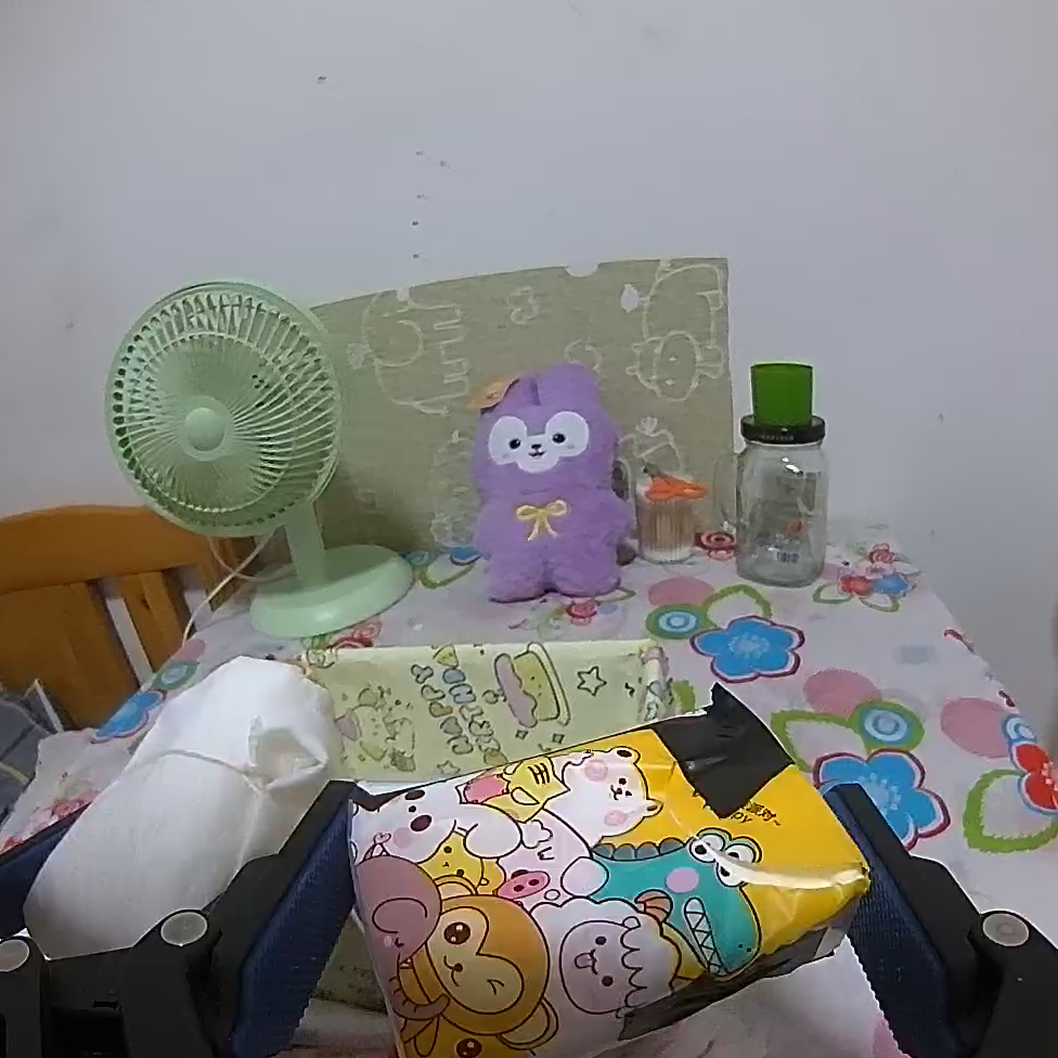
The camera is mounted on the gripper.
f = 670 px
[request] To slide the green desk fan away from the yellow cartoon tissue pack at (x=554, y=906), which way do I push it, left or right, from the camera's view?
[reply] left
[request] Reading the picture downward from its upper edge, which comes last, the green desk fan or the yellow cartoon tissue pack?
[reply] the yellow cartoon tissue pack
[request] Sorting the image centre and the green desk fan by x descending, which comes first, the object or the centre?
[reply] the centre
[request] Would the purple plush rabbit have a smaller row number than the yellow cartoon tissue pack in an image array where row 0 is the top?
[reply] yes
